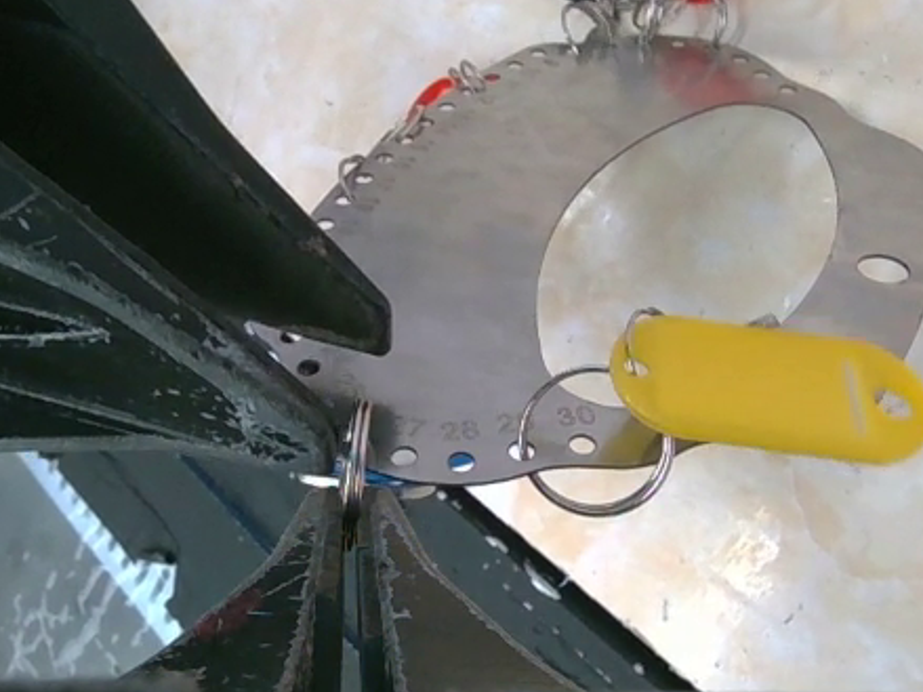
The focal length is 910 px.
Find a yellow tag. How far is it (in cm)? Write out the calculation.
Pixel: (770, 390)
Edges: (765, 449), (781, 331)
Span in pixels = sqrt((781 - 765)^2 + (449 - 331)^2) = 119 px
True span: about 1.8 cm
Depth = focal length * true span / span in pixels = 910 * 1.8 / 119 = 13.8 cm
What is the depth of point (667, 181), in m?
0.252
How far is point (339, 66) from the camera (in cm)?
32.3
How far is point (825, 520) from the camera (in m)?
0.225
